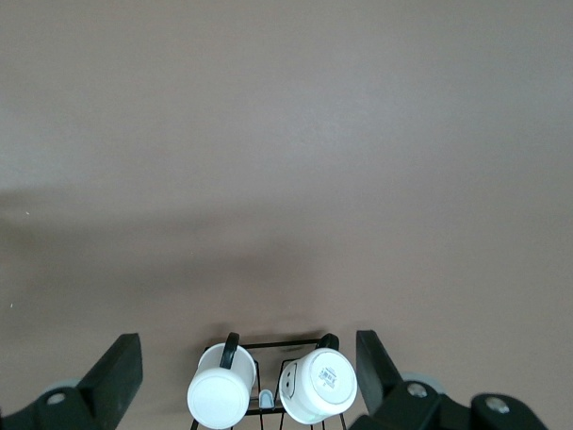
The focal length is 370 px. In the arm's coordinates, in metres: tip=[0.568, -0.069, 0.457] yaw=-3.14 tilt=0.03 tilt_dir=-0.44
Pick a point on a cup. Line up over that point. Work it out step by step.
Cup: at (221, 383)
Where the gripper would land: (273, 213)
Error right in the image ≈ -0.069 m
Error up in the image ≈ -0.219 m
Image right, in the arm's axes = (cos(yaw), sin(yaw)) = (cos(-3.14), sin(-3.14)) = (-1.000, -0.002)
Image up, in the arm's axes = (-sin(yaw), cos(yaw)) = (0.002, -1.000)
Move = error right * image right + error up * image up = -0.069 * (-1.000, -0.002) + (-0.219) * (0.002, -1.000) = (0.069, 0.219) m
Target = tip + move = (0.568, -0.069) + (0.069, 0.219) = (0.637, 0.150) m
Distance to move = sqrt(0.069^2 + 0.219^2) = 0.230 m
Lined up already (within 0.02 m)? 0.230 >= 0.02, so no
